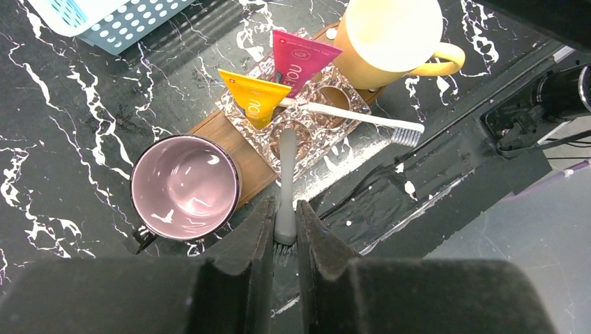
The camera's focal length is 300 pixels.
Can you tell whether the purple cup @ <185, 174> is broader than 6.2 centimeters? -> Yes
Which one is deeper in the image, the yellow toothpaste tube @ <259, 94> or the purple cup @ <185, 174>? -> The purple cup
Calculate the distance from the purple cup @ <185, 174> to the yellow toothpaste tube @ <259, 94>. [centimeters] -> 15.7 centimeters
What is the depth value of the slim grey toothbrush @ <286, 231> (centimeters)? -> 12.4 centimeters
